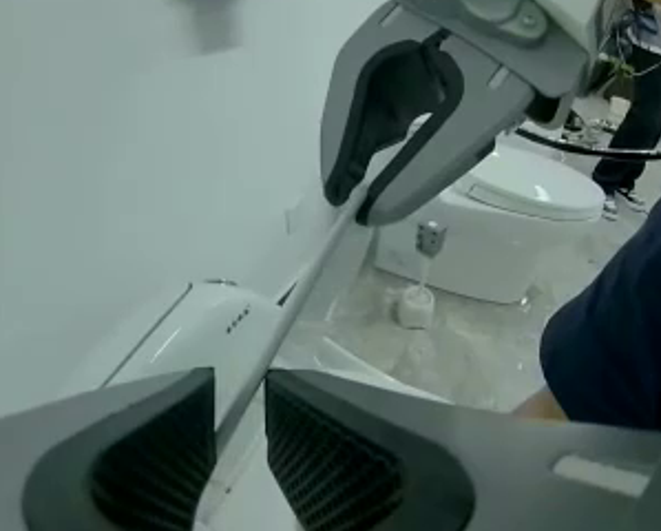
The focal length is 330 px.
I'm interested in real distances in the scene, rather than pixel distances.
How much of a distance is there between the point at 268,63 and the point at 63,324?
0.709 metres

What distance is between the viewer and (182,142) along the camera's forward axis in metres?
0.555

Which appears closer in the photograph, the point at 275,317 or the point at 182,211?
the point at 275,317

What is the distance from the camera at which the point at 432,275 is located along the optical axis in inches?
48.47

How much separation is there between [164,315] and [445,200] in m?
0.885

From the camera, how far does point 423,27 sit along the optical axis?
0.149 meters

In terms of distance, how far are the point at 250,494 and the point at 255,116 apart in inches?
28.28

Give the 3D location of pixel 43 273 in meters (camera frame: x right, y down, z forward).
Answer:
(-0.442, 0.029, 0.403)

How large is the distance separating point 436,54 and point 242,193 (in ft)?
2.204

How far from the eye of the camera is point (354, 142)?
17.8cm

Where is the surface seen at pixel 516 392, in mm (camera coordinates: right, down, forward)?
(570, 390, 998)

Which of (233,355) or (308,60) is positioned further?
(308,60)

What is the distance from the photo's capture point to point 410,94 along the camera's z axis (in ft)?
0.623

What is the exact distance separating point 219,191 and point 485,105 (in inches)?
25.28

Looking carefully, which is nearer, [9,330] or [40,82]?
[40,82]

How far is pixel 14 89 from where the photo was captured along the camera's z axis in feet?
0.881

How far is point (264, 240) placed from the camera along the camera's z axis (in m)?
0.919

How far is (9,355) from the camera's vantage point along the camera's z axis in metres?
0.391

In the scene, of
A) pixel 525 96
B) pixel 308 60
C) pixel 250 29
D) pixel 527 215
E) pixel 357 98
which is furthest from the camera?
pixel 527 215

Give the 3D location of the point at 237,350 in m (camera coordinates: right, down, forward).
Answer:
(-0.124, 0.121, 0.452)

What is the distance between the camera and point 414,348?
109.7 centimetres

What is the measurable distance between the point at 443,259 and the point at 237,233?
0.716 metres

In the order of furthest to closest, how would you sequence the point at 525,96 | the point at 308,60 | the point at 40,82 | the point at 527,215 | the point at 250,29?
the point at 527,215 > the point at 308,60 > the point at 250,29 > the point at 40,82 > the point at 525,96
